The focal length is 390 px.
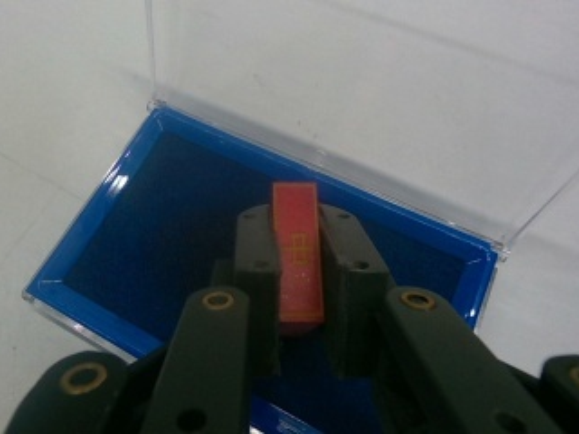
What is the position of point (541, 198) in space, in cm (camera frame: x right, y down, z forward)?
(9.6, -0.7, 15.8)

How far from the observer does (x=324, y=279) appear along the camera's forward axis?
0.288 feet

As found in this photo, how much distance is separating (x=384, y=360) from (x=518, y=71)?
16.2cm

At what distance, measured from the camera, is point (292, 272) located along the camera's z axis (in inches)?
3.55

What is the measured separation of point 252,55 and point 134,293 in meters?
0.119

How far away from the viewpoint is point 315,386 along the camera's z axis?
0.117m

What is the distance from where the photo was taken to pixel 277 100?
0.172 metres

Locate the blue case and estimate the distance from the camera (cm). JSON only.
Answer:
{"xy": [93, 245], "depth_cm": 13.0}

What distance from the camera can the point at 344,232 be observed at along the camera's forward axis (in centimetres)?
9.2

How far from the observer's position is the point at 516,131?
0.169 metres

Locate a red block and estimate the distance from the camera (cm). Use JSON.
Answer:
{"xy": [297, 259], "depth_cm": 9.2}

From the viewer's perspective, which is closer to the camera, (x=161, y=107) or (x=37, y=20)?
(x=161, y=107)

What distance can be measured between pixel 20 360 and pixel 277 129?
130 mm

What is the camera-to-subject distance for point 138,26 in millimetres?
186

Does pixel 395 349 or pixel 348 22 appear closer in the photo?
pixel 395 349

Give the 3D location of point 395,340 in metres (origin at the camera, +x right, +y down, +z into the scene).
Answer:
(0.017, 0.021, 0.067)

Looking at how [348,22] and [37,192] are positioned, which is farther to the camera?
[348,22]

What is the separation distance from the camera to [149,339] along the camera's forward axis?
0.119 meters

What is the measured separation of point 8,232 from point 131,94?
0.254 feet
